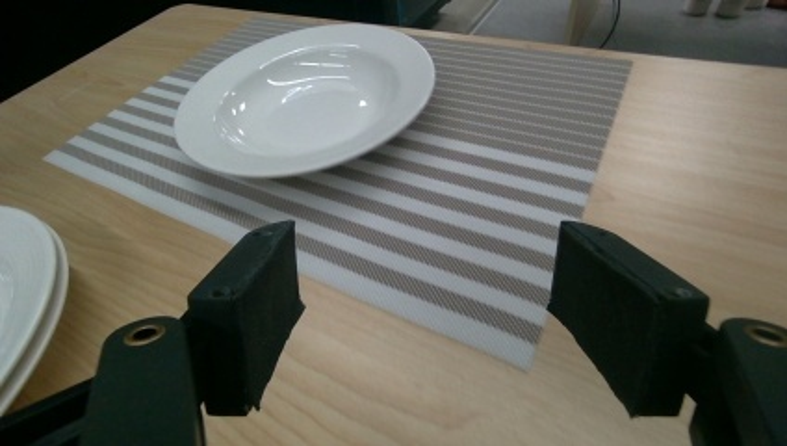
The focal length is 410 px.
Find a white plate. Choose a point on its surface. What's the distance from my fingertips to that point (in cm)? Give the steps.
Where the fingertips would meet: at (424, 246), depth ≈ 11.2 cm
White plate: at (318, 93), depth ≈ 36.7 cm
Forward = object depth - fingertip depth = 36.7 - 11.2 = 25.5 cm
Right of the fingertips ≈ -7.7 cm
Down from the fingertips ≈ -12.4 cm
Total distance = √(forward² + right² + down²) = √(25.5² + (-7.7)² + (-12.4)²) = 29.4 cm
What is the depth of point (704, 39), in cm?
148.3
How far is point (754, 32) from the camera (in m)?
1.462
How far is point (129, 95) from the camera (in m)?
0.432
